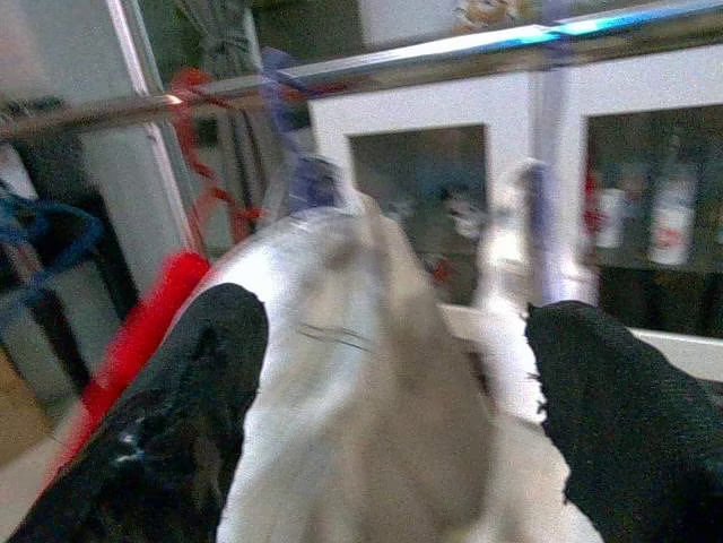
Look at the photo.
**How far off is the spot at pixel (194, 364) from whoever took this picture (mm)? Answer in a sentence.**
The spot at pixel (194, 364) has a depth from the camera of 70 mm.

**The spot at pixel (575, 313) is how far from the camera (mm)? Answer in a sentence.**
The spot at pixel (575, 313) has a depth from the camera of 88 mm.

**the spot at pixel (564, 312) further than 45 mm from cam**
yes

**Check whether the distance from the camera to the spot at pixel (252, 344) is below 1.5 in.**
no

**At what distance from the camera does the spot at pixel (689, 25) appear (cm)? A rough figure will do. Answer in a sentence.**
Measured from the camera, the spot at pixel (689, 25) is 16 cm away.

